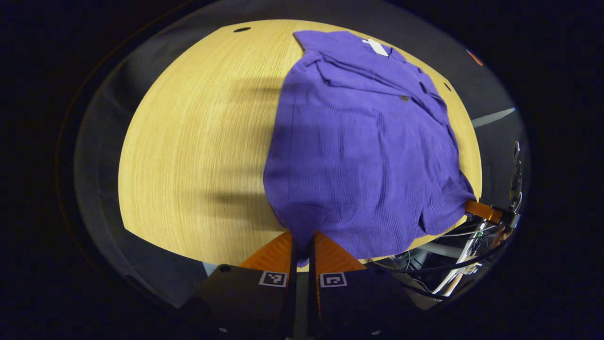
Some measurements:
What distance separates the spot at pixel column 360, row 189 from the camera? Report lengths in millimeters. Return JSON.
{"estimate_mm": 174}
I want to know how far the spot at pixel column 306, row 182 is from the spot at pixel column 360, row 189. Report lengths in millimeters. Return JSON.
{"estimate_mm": 68}
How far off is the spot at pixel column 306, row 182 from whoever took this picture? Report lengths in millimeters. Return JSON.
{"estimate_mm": 171}
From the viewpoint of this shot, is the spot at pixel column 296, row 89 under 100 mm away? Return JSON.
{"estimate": false}
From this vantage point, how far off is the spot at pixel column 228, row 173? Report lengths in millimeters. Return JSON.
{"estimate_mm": 169}
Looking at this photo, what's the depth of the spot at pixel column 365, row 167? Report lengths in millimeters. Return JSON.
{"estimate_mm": 181}
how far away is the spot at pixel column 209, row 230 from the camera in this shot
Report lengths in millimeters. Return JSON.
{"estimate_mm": 157}
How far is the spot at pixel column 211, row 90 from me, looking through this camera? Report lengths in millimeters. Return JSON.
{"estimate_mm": 173}
